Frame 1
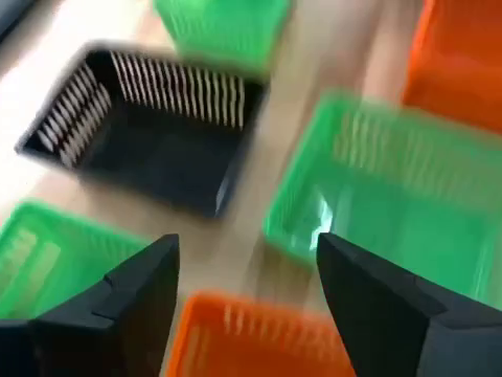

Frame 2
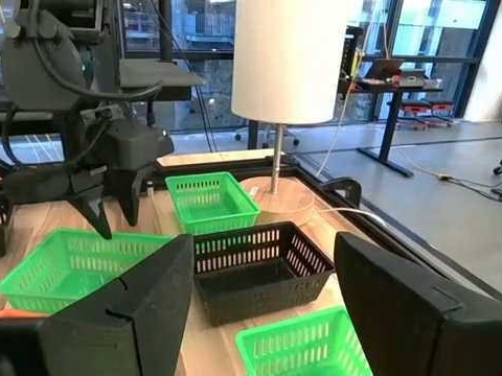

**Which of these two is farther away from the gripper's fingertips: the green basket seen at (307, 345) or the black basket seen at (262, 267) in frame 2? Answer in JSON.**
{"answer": "black basket"}

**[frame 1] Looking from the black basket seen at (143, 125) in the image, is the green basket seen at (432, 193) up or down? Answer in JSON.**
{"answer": "down"}

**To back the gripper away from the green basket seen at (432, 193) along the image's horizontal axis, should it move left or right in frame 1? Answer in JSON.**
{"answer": "left"}

